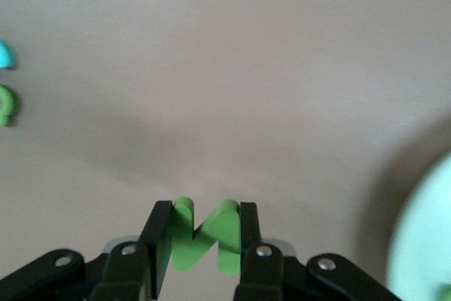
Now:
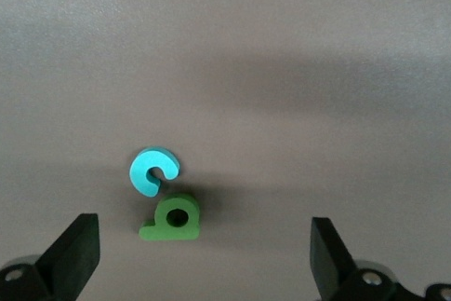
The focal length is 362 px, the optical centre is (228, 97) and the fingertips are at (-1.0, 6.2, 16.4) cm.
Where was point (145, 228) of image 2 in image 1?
out of view
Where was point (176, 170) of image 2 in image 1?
[7, 62]
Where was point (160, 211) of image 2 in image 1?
out of view
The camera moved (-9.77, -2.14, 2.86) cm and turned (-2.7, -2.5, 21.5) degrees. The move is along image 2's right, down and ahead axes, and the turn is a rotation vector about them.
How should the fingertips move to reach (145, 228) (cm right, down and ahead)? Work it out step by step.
Match in image 1: out of view, so can't triangulate
Estimated depth ≈ 19.5 cm
Right of the camera = (x - centre x) × depth / focal length = (145 - 228) × 19.5 / 362 = -4.5 cm
Down from the camera = (y - centre y) × depth / focal length = (228 - 97) × 19.5 / 362 = 7.1 cm
From the fingertips = (right, down, depth) - fingertips = (-4.5, 7.1, 19.5) - (-1.0, 6.2, 16.4) = (-3.5, 0.9, 3.1) cm
Between the fingers? no
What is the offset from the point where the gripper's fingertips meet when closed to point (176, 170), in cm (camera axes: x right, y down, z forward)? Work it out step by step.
Match in image 1: (7, 62)
Lens distortion: small
With the camera's turn undone = (7, 62) rotated by (2.7, 2.5, -21.5) degrees = (27, 125)
Parallax in x = 27 - 176 = -149 px
Pixels from centre = 27 - 228 = -201 px
Depth = (focal length × move right - pixels from centre × move ahead) / parallax = (362 × (-9.77) - (-201) × 2.86) / (-149) = (-3536.74 - (-574.86)) / (-149) = -2961.88 / (-149) = 19.9 cm
Right of the camera = (x - centre x) × depth / focal length = (176 - 228) × 19.9 / 362 = -2.9 cm
Down from the camera = (y - centre y) × depth / focal length = (170 - 97) × 19.9 / 362 = 4.0 cm
From the fingertips = (right, down, depth) - fingertips = (-2.9, 4.0, 19.9) - (-1.0, 6.2, 16.4) = (-1.9, -2.2, 3.5) cm
Between the fingers? no
